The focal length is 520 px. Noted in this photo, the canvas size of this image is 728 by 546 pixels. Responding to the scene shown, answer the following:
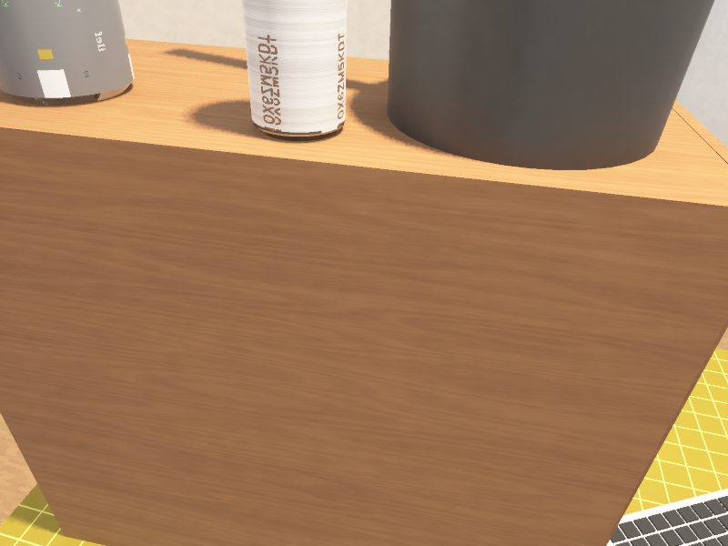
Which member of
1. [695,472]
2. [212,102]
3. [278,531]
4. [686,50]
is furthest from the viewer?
[695,472]

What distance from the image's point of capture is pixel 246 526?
1.554ft

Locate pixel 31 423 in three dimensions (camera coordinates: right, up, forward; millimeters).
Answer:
(-283, -128, 447)

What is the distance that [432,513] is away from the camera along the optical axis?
0.409 m

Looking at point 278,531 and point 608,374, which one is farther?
point 278,531

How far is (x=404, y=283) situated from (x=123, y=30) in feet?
0.797

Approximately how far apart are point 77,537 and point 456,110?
575 millimetres

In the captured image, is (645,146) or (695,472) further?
(695,472)

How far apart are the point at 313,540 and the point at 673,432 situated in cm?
51.4

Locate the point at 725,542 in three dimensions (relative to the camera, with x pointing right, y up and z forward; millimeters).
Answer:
(385, -287, 558)

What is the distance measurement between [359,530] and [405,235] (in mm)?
289

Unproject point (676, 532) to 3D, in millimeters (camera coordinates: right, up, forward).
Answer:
(338, -281, 568)

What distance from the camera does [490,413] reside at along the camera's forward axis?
1.108 feet

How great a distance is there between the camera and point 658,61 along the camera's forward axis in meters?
0.244

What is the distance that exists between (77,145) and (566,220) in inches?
10.21

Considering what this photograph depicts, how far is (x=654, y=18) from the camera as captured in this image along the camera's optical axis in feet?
0.750

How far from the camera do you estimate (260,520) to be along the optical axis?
463mm

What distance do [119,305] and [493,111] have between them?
0.861 ft

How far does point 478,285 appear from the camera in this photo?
11.26 inches

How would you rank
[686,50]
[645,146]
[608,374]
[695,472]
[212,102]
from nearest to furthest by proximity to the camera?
[686,50] → [645,146] → [608,374] → [212,102] → [695,472]

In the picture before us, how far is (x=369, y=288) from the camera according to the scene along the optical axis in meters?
0.301

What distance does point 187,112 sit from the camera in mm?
320
